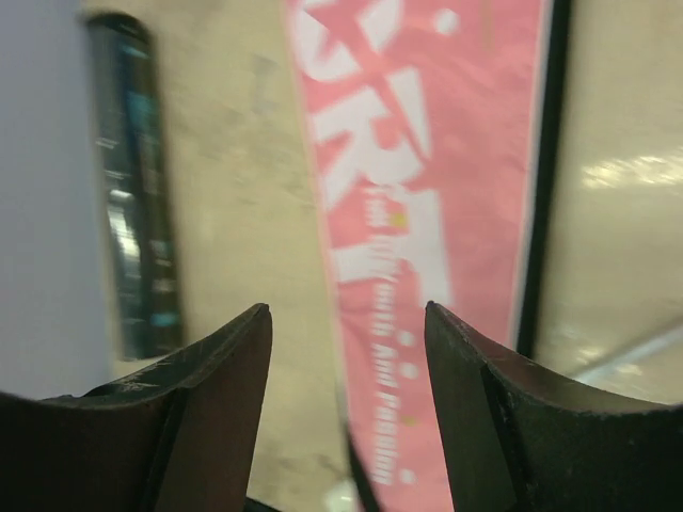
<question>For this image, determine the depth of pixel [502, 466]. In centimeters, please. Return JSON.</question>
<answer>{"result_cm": 7.1}</answer>
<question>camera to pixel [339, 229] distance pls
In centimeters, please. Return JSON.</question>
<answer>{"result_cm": 34.2}</answer>
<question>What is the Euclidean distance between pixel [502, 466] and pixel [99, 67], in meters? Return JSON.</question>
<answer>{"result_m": 0.553}</answer>
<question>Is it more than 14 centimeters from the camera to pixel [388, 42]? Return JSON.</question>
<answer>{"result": true}</answer>
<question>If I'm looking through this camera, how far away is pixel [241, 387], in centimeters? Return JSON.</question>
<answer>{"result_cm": 10.6}</answer>
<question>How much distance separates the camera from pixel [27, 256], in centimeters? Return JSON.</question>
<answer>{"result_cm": 55.7}</answer>
